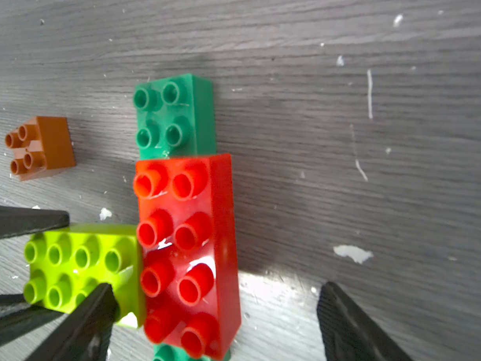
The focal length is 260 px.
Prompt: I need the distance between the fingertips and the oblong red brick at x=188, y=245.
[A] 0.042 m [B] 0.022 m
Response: [B]

